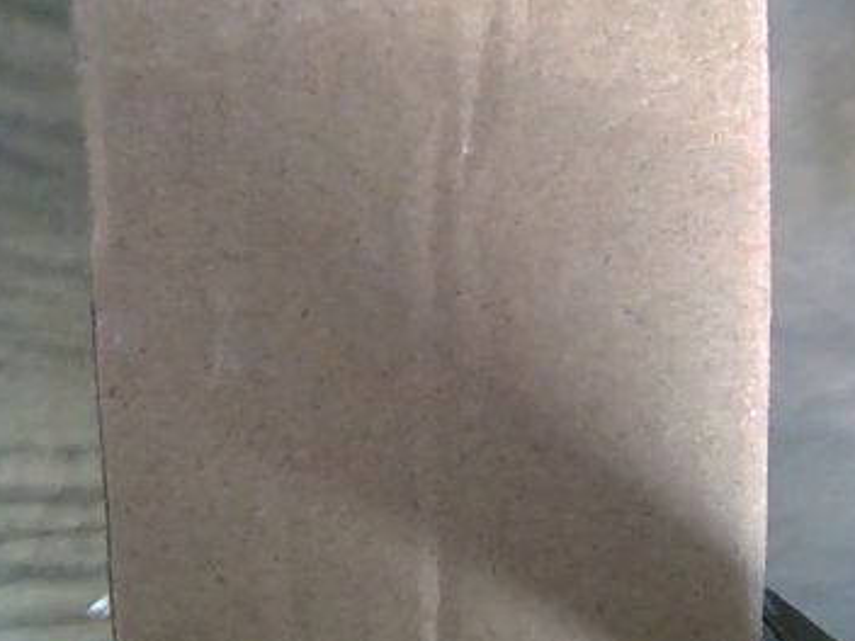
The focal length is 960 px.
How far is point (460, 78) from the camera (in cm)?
6.8
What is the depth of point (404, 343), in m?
0.071
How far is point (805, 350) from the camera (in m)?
0.397
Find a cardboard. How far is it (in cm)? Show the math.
Location: (426, 120)
Opposite edges: (98, 359), (766, 359)
Span in the image = 766 - 98 = 668 px
Actual span ≈ 5.0 cm
Distance = focal length * actual span / span in the image = 960 * 5.0 / 668 = 7.2 cm
